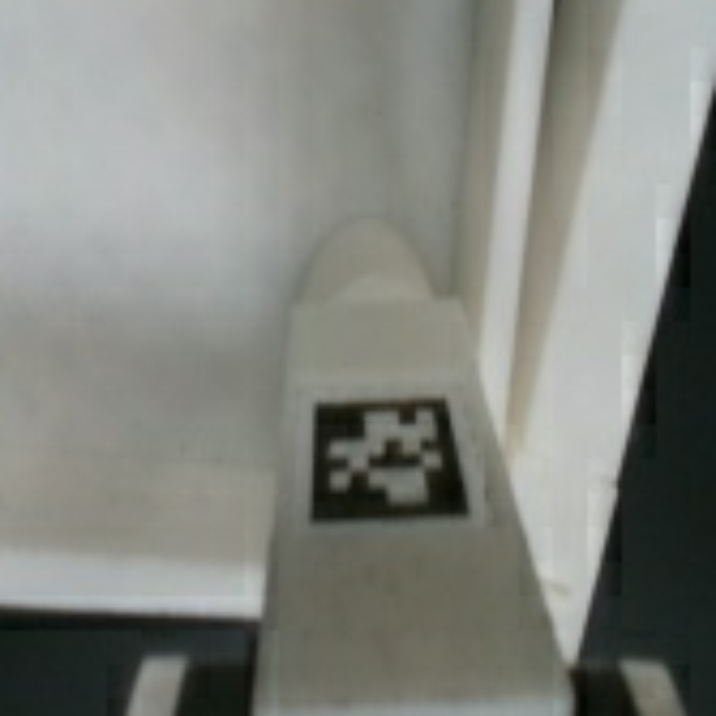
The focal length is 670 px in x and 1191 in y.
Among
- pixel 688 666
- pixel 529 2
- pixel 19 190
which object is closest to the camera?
pixel 529 2

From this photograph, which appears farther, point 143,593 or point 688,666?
point 688,666

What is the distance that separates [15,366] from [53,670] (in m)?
0.045

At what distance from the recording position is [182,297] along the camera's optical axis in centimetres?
14.8

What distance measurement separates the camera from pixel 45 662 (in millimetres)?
163

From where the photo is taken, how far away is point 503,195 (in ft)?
0.415

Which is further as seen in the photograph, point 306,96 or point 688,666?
point 688,666

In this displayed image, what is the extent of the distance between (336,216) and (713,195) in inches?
3.42

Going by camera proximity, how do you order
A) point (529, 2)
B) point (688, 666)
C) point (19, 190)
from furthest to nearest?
1. point (688, 666)
2. point (19, 190)
3. point (529, 2)

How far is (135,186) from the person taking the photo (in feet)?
0.468

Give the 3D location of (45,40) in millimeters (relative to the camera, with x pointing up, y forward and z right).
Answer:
(36, 136, -63)

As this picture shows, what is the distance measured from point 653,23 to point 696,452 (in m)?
0.076

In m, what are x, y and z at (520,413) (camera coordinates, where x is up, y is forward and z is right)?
(-0.006, 0.133, 0.032)

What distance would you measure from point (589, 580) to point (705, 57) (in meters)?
0.059

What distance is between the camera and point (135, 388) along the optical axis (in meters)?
0.151

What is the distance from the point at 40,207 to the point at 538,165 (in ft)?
0.334

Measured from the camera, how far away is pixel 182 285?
14.8 cm

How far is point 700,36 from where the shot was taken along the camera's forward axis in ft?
0.386

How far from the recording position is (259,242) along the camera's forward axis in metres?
0.147

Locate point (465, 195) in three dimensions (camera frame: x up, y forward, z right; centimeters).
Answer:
(2.0, 14.6, 2.3)

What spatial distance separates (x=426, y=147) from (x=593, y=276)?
1.57 inches

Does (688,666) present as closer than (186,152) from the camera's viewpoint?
No

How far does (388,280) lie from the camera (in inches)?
5.59
